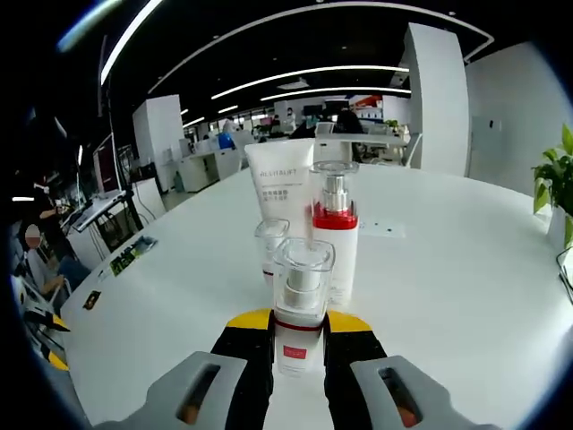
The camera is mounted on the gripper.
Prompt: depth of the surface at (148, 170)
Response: Estimated at 10.4 feet.

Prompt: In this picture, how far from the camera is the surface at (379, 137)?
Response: Roughly 7.7 feet.

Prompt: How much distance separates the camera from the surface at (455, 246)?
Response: It's 0.9 feet away.

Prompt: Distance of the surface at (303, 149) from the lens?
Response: Approximately 0.5 feet.

